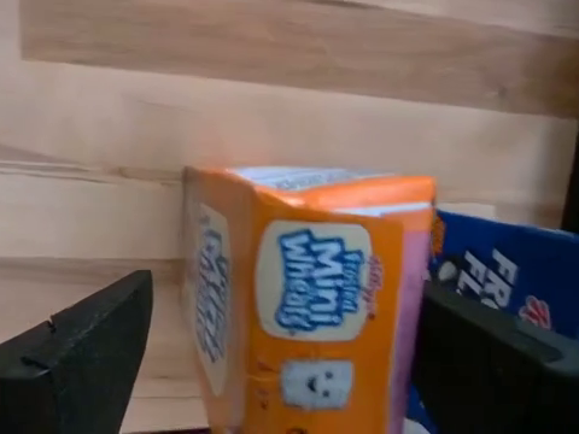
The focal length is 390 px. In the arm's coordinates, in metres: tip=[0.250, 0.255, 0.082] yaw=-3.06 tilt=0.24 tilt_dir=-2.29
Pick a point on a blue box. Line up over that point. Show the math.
Blue box: pixel (534, 271)
Going straight down, the gripper lands at: (272, 285)
Gap right in the image: about 0.073 m
Gap up in the image: about 0.003 m
Image right, in the arm's axes = (cos(yaw), sin(yaw)) = (cos(-3.06), sin(-3.06)) = (-0.997, -0.082)
Image up, in the arm's axes = (-sin(yaw), cos(yaw)) = (0.082, -0.997)
Move = gap right * image right + gap up * image up = 0.073 * (-0.997, -0.082) + 0.003 * (0.082, -0.997) = (-0.073, -0.009) m
Goal = tip + move = (0.250, 0.255) + (-0.073, -0.009) = (0.177, 0.246) m
Length of the move = sqrt((-0.073)^2 + (-0.009)^2) = 0.074 m
Lined up to begin with (within 0.02 m)? 0.074 >= 0.02, so no
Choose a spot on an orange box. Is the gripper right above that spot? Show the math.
Orange box: pixel (306, 235)
Going straight down, the gripper lands at: (272, 285)
Gap right in the image: about -0.003 m
Gap up in the image: about 0.022 m
Image right, in the arm's axes = (cos(yaw), sin(yaw)) = (cos(-3.06), sin(-3.06)) = (-0.997, -0.082)
Image up, in the arm's axes = (-sin(yaw), cos(yaw)) = (0.082, -0.997)
Move = gap right * image right + gap up * image up = -0.003 * (-0.997, -0.082) + 0.022 * (0.082, -0.997) = (0.005, -0.022) m
Goal = tip + move = (0.250, 0.255) + (0.005, -0.022) = (0.255, 0.233) m
Length of the move = sqrt(0.005^2 + (-0.022)^2) = 0.023 m
Lined up (within 0.02 m)? 0.023 >= 0.02, so no
